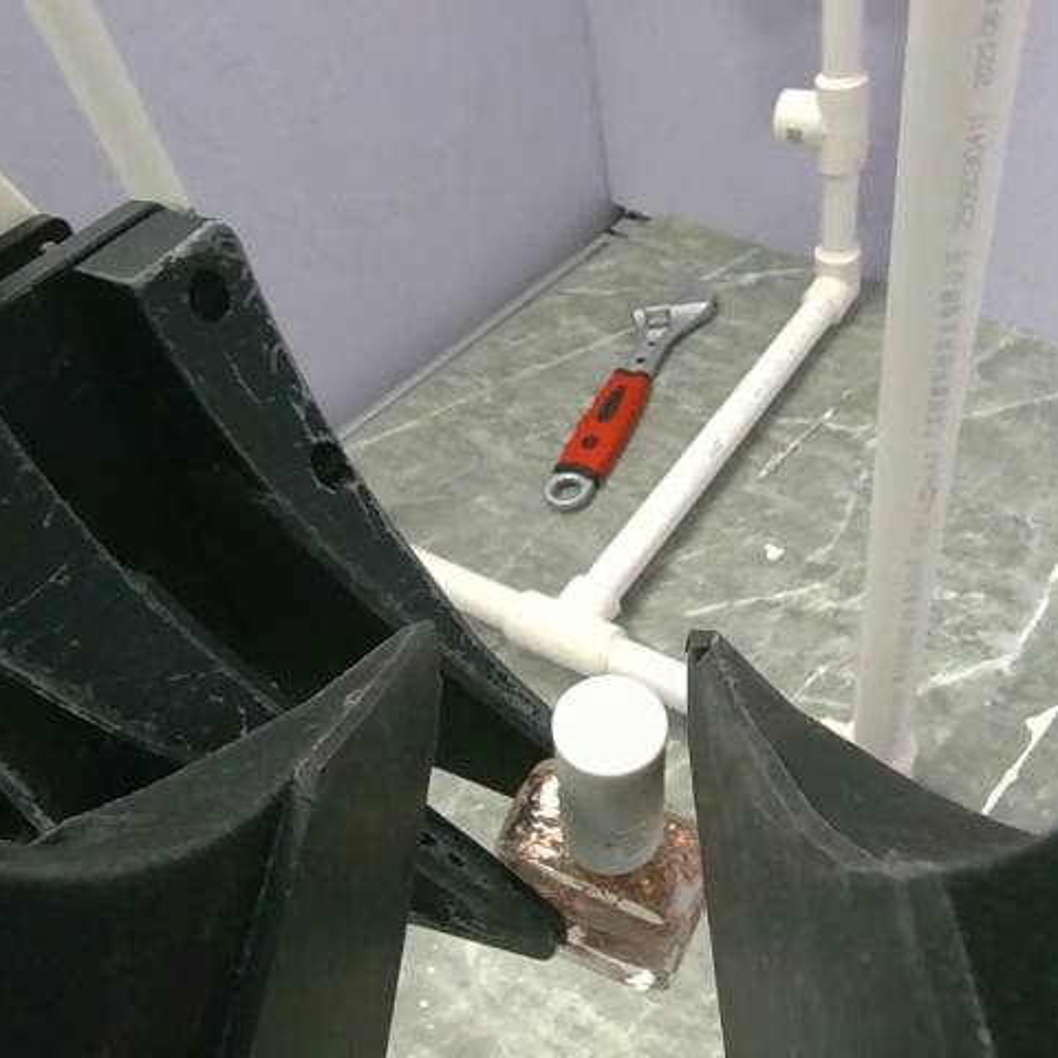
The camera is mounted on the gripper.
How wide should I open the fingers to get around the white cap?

From the image, the width of the white cap is estimated at 0.6 inches.

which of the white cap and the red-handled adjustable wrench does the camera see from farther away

Between the white cap and the red-handled adjustable wrench, the object deeper in the scene is the red-handled adjustable wrench.

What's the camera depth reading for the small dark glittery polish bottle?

The photo places the small dark glittery polish bottle at a depth of 5.5 inches.

